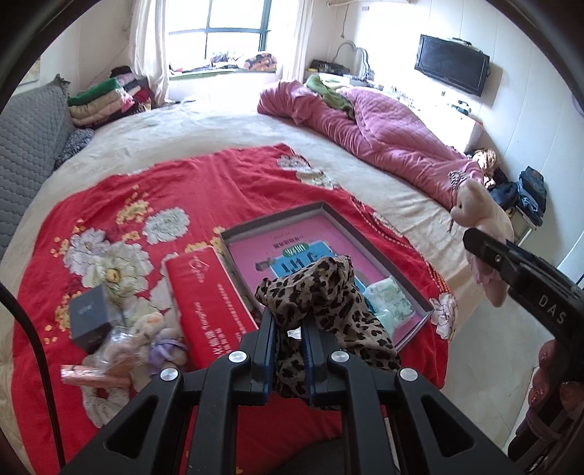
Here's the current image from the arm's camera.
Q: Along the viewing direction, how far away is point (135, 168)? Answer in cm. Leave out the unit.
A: 56.3
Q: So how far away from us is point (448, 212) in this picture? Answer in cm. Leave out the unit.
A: 57.4
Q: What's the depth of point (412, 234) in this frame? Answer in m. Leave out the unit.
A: 0.469
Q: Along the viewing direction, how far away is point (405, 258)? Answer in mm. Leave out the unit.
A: 398
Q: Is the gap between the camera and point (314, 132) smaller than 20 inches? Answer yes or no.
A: no
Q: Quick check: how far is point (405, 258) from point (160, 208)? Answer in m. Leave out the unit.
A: 0.535
